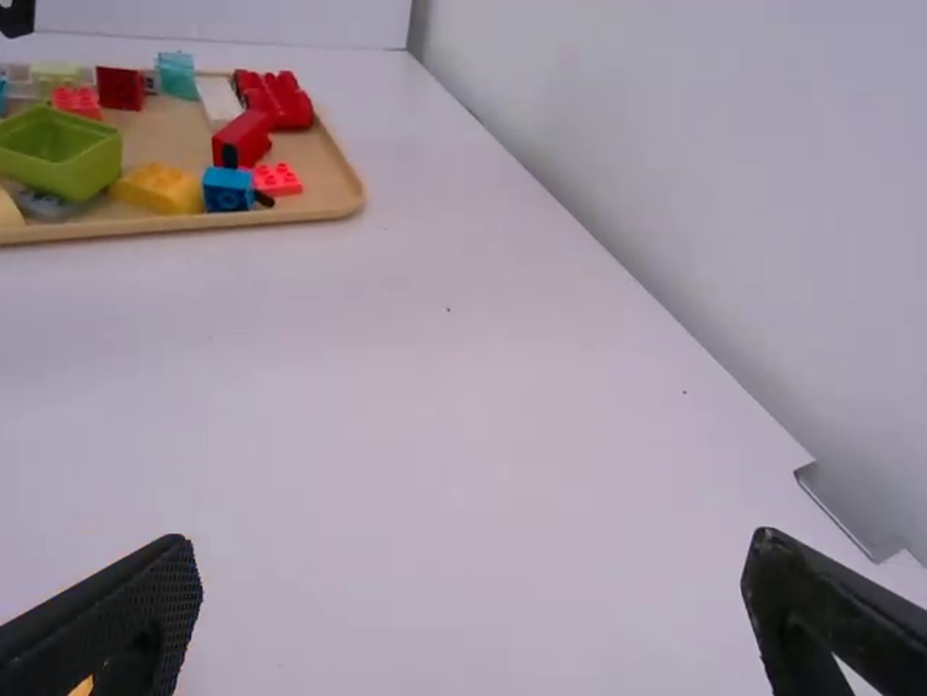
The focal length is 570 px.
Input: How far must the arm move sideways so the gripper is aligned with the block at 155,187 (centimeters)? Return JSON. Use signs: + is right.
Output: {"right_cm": -22}
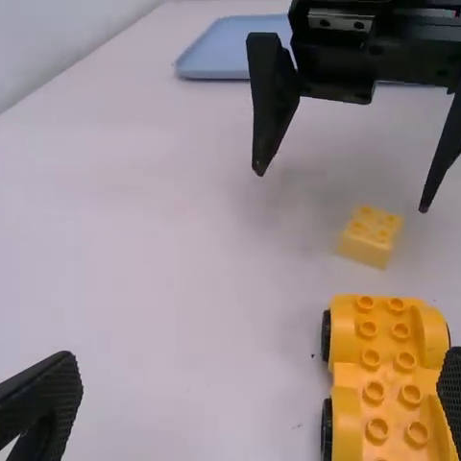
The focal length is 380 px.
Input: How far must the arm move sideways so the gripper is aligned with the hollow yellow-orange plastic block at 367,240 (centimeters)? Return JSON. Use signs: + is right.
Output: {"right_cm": 7}
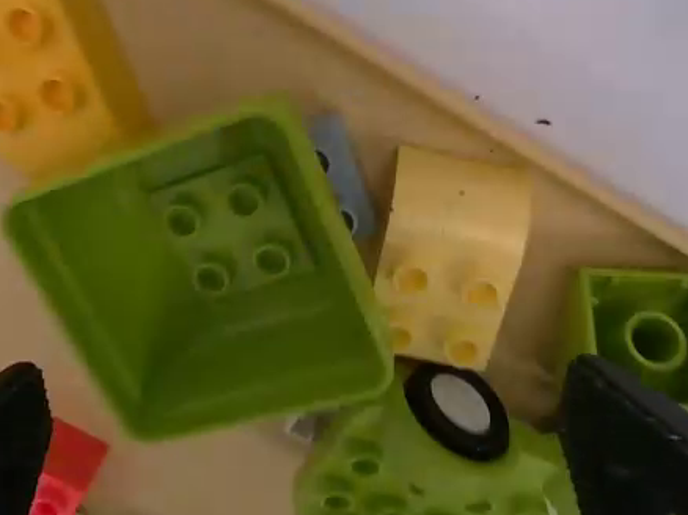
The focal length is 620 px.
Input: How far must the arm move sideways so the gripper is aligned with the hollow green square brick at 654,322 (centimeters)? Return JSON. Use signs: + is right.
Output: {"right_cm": 8}
